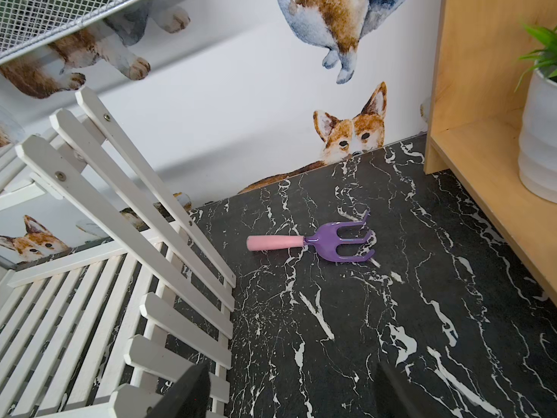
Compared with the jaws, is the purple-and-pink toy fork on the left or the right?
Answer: right
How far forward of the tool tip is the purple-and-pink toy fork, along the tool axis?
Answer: 29.8 centimeters
